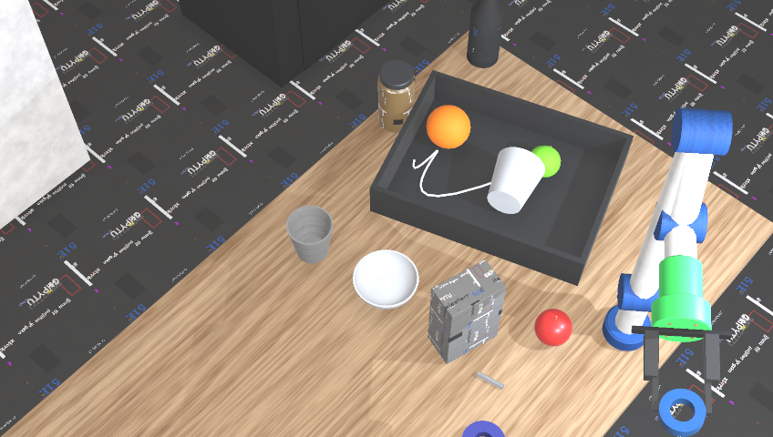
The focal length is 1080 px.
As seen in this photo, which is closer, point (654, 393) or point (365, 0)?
point (654, 393)

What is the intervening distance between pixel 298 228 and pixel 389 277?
0.184 metres

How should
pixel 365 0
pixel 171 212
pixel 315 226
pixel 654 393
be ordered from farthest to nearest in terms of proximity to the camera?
1. pixel 365 0
2. pixel 171 212
3. pixel 315 226
4. pixel 654 393

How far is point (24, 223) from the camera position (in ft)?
10.017

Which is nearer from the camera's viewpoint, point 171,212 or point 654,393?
point 654,393

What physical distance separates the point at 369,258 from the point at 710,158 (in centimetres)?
67.5

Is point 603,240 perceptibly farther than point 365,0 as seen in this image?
No

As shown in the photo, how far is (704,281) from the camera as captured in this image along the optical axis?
6.263 feet

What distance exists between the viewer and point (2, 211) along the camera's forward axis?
9.842 feet

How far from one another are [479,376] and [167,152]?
1666mm

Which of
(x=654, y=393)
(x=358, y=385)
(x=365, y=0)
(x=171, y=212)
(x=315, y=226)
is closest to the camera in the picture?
(x=654, y=393)

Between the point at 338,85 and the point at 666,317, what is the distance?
2027 mm

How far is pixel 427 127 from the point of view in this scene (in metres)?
2.030

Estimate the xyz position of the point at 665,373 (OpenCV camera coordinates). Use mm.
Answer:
(727, 404, 2807)

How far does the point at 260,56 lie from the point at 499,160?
1.494m

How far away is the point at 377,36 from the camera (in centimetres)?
343.6

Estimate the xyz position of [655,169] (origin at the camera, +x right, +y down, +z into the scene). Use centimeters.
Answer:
(50.9, -9.2, 204.0)

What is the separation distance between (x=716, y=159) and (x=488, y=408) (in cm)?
168.6

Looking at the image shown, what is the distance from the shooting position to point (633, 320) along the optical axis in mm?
1771

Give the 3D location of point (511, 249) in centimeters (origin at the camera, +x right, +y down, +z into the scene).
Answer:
(22.0, 5.5, 189.7)

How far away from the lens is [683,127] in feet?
4.540

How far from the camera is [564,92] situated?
2141 millimetres

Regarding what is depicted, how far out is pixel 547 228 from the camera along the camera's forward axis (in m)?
1.964
